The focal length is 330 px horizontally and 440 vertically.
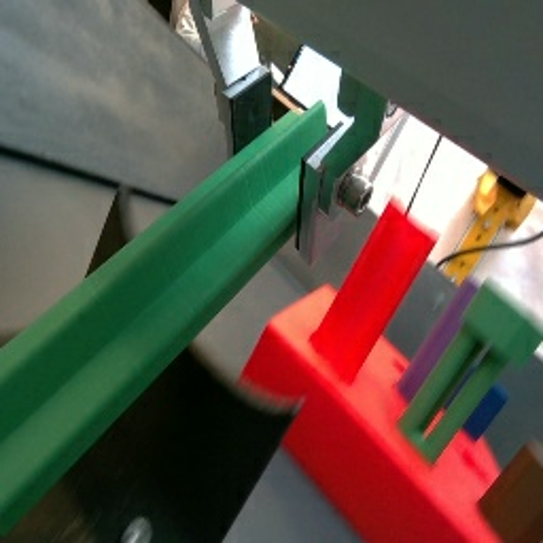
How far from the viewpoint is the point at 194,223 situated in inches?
4.38

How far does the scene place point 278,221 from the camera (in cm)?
12.6

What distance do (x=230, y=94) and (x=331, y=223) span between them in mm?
56

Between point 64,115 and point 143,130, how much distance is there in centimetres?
10.3

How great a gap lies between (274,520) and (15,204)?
0.794 ft

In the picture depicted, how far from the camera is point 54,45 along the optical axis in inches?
12.60

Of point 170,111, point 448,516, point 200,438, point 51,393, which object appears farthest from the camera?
point 170,111

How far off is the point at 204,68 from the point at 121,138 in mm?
240

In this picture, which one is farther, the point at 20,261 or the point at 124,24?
the point at 124,24

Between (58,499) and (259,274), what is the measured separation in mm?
364

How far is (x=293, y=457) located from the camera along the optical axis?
0.234 m

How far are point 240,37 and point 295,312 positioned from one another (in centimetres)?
18.5

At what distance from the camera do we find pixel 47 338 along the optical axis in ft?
0.298

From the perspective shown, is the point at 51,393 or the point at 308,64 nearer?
the point at 51,393

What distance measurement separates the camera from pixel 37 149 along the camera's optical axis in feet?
0.959

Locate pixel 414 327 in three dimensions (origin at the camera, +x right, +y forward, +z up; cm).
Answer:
(22.7, 50.1, -6.4)

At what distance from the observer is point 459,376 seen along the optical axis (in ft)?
0.766

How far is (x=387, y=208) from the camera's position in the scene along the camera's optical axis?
23.6cm

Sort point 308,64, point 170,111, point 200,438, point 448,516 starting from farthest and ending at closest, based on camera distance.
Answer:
point 308,64
point 170,111
point 448,516
point 200,438

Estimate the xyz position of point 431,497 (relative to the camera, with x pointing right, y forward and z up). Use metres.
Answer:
(0.103, 0.204, -0.105)

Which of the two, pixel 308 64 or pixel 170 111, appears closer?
pixel 170 111

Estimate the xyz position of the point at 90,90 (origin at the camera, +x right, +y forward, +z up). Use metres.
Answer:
(-0.187, 0.350, 0.145)

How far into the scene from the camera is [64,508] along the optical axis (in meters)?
0.121
